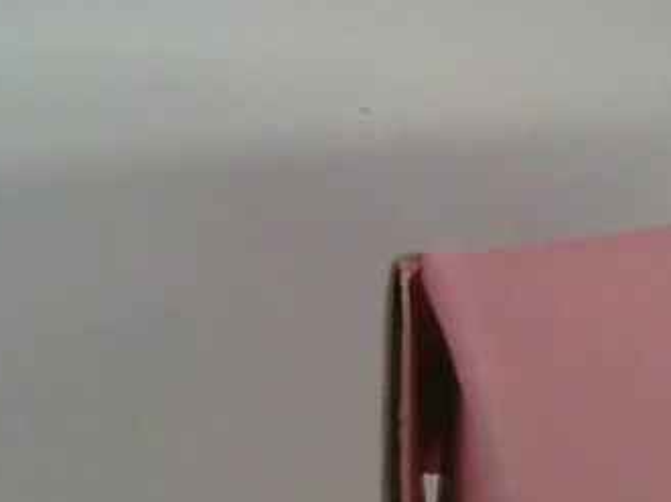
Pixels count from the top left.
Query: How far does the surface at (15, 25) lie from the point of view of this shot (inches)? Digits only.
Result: 14
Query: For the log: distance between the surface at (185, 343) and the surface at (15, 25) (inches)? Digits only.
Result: 6
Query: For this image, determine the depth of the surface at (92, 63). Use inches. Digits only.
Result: 14
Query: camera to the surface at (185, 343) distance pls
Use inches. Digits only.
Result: 11
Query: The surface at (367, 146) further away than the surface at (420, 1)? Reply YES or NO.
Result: NO
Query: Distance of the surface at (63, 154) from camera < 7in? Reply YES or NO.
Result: NO
